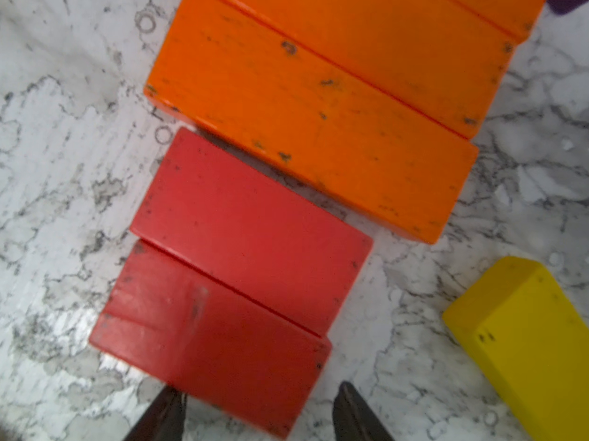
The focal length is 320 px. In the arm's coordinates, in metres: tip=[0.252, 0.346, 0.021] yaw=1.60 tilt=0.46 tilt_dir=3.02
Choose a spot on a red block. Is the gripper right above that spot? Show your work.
Red block: pixel (217, 215)
Spot straight below the gripper: (263, 406)
Offset right in the picture ≈ -0.012 m
Offset up in the picture ≈ 0.053 m
Picture right, in the arm's axes = (cos(yaw), sin(yaw)) = (cos(1.60), sin(1.60)) = (-0.029, 1.000)
Picture up, in the arm's axes = (-sin(yaw), cos(yaw)) = (-1.000, -0.029)
Move = offset right × picture right + offset up × picture up = -0.012 × (-0.029, 1.000) + 0.053 × (-1.000, -0.029) = (-0.053, -0.014) m
Goal = tip + move = (0.252, 0.346) + (-0.053, -0.014) = (0.199, 0.332) m
Distance to move = √((-0.053)² + (-0.014)²) = 0.055 m
Lined up (within 0.02 m)? 0.055 ≥ 0.02, so no
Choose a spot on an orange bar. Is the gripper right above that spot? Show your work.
Orange bar: pixel (233, 76)
Spot straight below the gripper: (263, 406)
Offset right in the picture ≈ -0.008 m
Offset up in the picture ≈ 0.086 m
Picture right, in the arm's axes = (cos(yaw), sin(yaw)) = (cos(1.60), sin(1.60)) = (-0.029, 1.000)
Picture up, in the arm's axes = (-sin(yaw), cos(yaw)) = (-1.000, -0.029)
Move = offset right × picture right + offset up × picture up = -0.008 × (-0.029, 1.000) + 0.086 × (-1.000, -0.029) = (-0.086, -0.010) m
Goal = tip + move = (0.252, 0.346) + (-0.086, -0.010) = (0.166, 0.336) m
Distance to move = √((-0.086)² + (-0.010)²) = 0.087 m
Lined up (within 0.02 m)? 0.087 ≥ 0.02, so no
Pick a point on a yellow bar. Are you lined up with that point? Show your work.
Yellow bar: pixel (514, 322)
Spot straight below the gripper: (263, 406)
Offset right in the picture ≈ 0.073 m
Offset up in the picture ≈ 0.025 m
Picture right, in the arm's axes = (cos(yaw), sin(yaw)) = (cos(1.60), sin(1.60)) = (-0.029, 1.000)
Picture up, in the arm's axes = (-sin(yaw), cos(yaw)) = (-1.000, -0.029)
Move = offset right × picture right + offset up × picture up = 0.073 × (-0.029, 1.000) + 0.025 × (-1.000, -0.029) = (-0.027, 0.072) m
Goal = tip + move = (0.252, 0.346) + (-0.027, 0.072) = (0.225, 0.418) m
Distance to move = √((-0.027)² + 0.072²) = 0.077 m
Lined up (within 0.02 m)? 0.077 ≥ 0.02, so no
